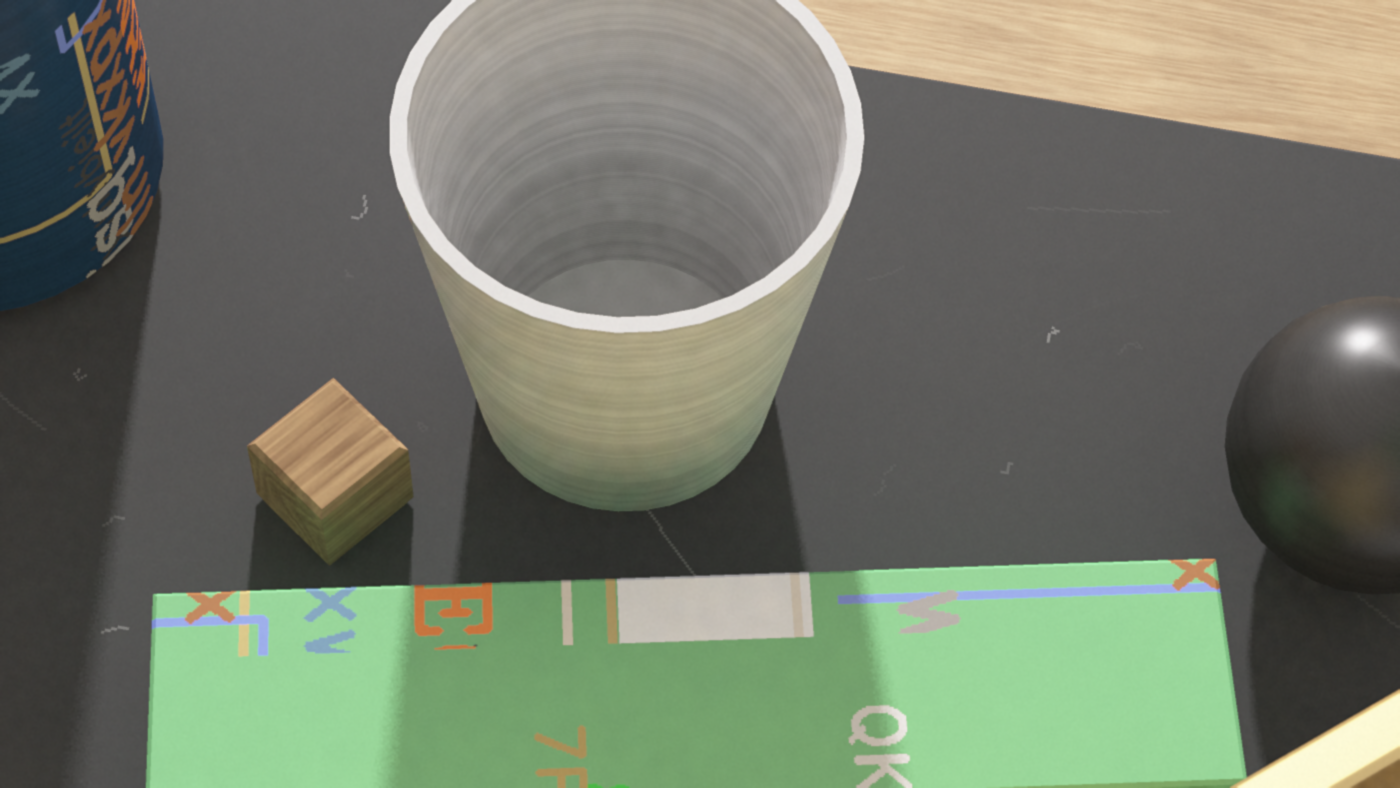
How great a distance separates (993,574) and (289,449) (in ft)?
0.447

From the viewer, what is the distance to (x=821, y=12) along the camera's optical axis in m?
1.698

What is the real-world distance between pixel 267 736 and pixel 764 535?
114 mm

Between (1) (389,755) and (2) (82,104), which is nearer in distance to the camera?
(1) (389,755)

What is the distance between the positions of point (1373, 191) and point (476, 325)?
0.210 metres

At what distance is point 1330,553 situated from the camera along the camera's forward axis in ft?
1.969

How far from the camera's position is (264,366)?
25.66 inches

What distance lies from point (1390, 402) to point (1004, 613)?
0.263ft

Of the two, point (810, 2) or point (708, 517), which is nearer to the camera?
point (708, 517)

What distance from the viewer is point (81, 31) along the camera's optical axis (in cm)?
59.6

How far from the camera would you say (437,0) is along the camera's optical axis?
697mm

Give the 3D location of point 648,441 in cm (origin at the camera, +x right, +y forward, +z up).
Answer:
(-1.0, 60.2, -0.9)

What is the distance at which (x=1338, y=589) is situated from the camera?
2.025 feet

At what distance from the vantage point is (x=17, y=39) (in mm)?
581

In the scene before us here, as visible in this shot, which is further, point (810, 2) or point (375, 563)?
point (810, 2)

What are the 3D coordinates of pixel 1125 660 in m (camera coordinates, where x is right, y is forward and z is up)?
(0.077, 0.585, -0.048)

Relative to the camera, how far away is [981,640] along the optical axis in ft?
1.924
